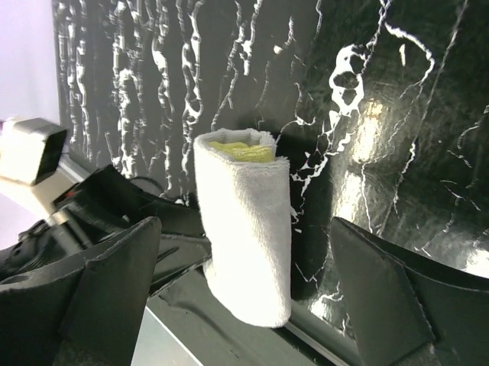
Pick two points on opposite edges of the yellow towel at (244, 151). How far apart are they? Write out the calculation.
True size ~ 3.9 cm
Edges: (218, 150), (273, 154)
Apparent size = sqrt((273 - 218)**2 + (154 - 150)**2) = 55 px
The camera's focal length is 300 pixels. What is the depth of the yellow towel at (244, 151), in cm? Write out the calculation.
Depth = focal length * true size / apparent size = 300 * 3.9 / 55 = 21.3 cm
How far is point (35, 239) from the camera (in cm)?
24.7
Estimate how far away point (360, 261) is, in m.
0.11
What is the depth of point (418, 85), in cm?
16.9
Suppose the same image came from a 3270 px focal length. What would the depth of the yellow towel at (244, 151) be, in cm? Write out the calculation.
Depth = focal length * true size / apparent size = 3270 * 3.9 / 55 = 231.9 cm
